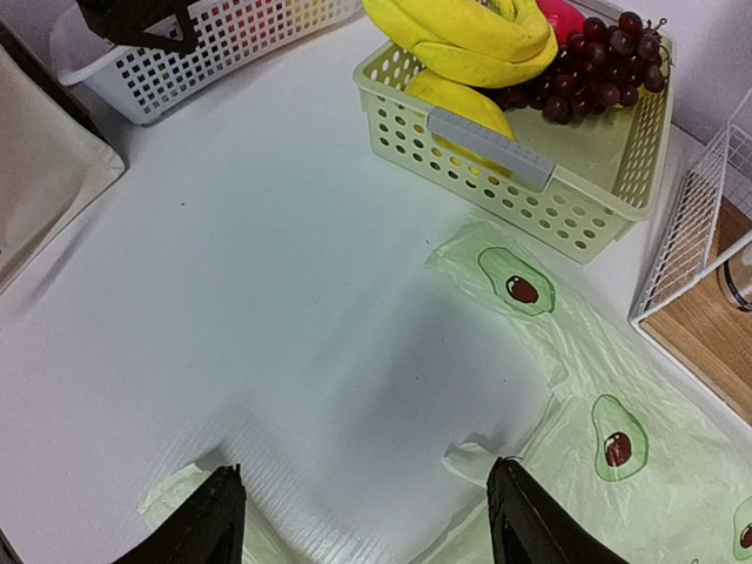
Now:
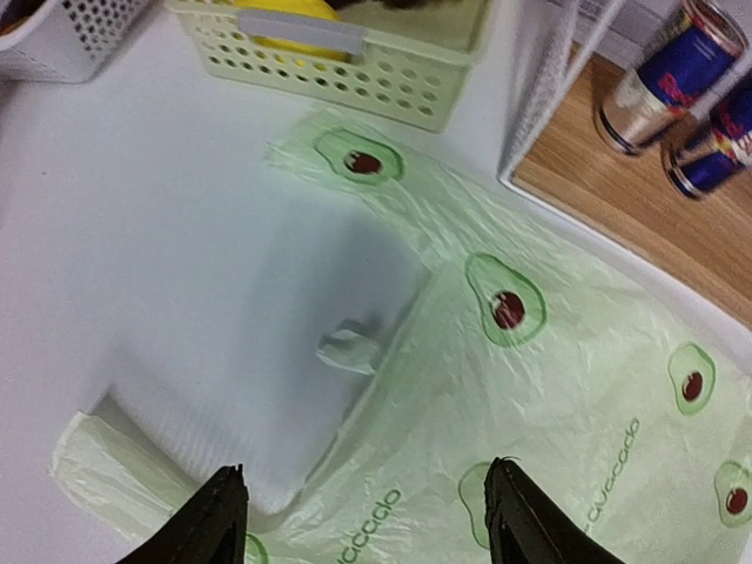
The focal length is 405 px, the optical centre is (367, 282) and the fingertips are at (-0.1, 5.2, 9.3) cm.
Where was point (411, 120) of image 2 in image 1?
[564, 249]
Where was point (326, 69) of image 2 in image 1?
[498, 185]
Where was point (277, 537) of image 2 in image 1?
out of view
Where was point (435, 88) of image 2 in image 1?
[597, 229]
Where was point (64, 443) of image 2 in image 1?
[165, 487]
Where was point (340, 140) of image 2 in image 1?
[502, 260]
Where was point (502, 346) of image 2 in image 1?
[605, 480]
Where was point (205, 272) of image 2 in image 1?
[346, 356]
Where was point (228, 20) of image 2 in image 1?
[414, 112]
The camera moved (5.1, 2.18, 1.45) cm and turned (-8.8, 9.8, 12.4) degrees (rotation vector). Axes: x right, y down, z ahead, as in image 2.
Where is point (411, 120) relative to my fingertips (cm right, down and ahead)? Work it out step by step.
Match in image 1: (564, 249)
Lens distortion: too large to triangulate
Estimated depth ~ 26.2 cm
Right of the camera ~ 3.0 cm
Down from the camera ~ -11.2 cm
From the fingertips = (right, down, depth) - fingertips = (3.0, -11.2, 26.2) - (-0.1, 5.2, 9.3) = (3.1, -16.4, 16.9) cm
Between the fingers? no
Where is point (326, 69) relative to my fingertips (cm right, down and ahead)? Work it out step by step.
Match in image 1: (498, 185)
Lens distortion: too large to triangulate
Estimated depth ~ 23.4 cm
Right of the camera ~ -2.7 cm
Down from the camera ~ -13.6 cm
From the fingertips = (right, down, depth) - fingertips = (-2.7, -13.6, 23.4) - (-0.1, 5.2, 9.3) = (-2.6, -18.8, 14.1) cm
Between the fingers? no
